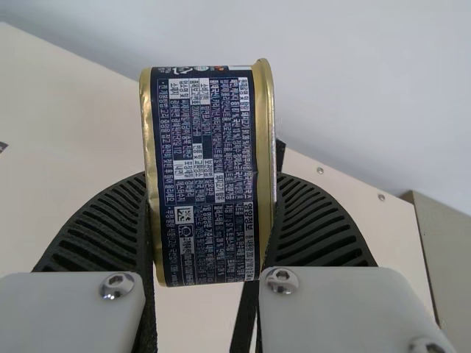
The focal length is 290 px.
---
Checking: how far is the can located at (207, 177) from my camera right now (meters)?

0.100

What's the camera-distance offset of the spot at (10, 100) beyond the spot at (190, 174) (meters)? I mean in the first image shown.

0.285

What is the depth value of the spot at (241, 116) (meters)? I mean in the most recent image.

0.099

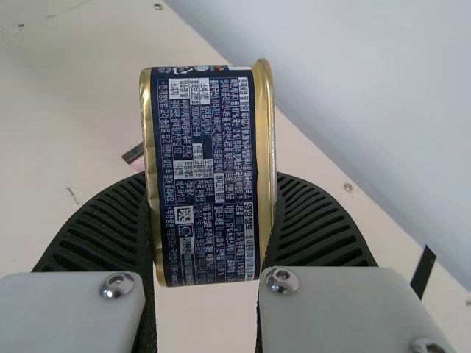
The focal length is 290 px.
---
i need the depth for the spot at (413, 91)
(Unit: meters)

0.368

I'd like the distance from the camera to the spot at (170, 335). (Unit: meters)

0.295

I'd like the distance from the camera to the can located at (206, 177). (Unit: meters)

0.100

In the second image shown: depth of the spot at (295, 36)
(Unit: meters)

0.428

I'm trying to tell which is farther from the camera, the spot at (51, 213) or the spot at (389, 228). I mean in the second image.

spot at (389, 228)

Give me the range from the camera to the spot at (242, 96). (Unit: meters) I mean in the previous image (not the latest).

0.098

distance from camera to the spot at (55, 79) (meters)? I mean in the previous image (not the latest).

0.429

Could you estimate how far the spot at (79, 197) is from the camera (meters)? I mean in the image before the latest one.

0.354

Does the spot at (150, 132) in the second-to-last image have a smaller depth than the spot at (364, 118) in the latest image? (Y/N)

Y.

